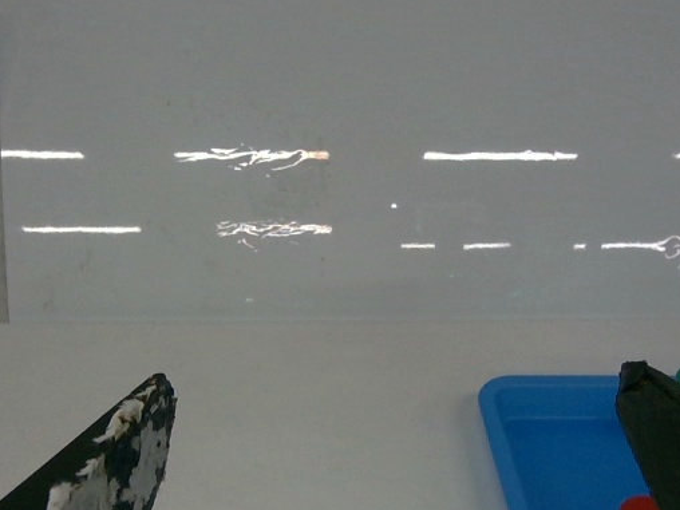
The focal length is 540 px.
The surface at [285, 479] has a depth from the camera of 0.417 meters.
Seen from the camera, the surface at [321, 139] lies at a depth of 0.595 meters.
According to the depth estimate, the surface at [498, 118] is 0.594 meters from the camera.
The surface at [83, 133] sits 0.595 meters from the camera.
